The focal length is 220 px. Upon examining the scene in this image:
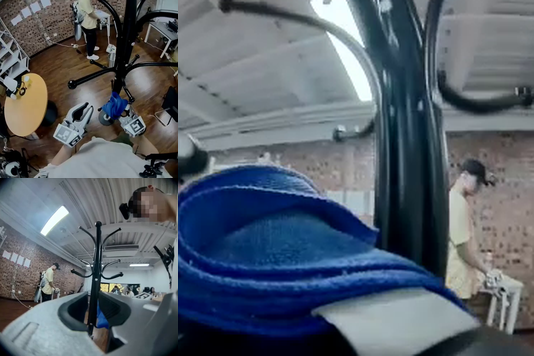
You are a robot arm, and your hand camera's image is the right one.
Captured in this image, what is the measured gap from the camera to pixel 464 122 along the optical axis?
8.385 feet

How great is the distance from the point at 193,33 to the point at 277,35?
872mm

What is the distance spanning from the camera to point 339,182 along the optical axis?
2691 millimetres

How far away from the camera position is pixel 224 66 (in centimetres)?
200.4

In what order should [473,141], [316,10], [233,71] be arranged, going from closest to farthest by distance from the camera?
[316,10] < [233,71] < [473,141]

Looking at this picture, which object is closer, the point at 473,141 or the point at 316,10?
the point at 316,10

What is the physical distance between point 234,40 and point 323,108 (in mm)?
1224

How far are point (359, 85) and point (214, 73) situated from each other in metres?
1.789

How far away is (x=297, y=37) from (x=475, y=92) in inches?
72.36

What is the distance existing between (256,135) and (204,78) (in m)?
1.193

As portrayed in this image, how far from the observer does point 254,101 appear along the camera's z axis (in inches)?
111.16

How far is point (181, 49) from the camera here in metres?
1.602

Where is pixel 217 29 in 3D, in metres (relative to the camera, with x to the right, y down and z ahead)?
(-1.198, -1.439, 1.512)

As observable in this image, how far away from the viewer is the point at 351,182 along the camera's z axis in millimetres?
2665

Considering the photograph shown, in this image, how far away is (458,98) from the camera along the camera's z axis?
17.3cm

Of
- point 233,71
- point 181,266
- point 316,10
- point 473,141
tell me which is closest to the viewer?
point 181,266

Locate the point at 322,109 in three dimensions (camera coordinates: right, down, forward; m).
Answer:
(-0.373, -0.808, 2.486)

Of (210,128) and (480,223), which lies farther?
(210,128)

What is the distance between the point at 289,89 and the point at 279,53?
970 millimetres

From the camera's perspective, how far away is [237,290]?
61 millimetres

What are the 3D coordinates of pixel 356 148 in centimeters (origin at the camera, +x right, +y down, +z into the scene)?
(1.5, -36.9, 275.8)

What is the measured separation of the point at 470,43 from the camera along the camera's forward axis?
162.7cm

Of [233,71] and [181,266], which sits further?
[233,71]
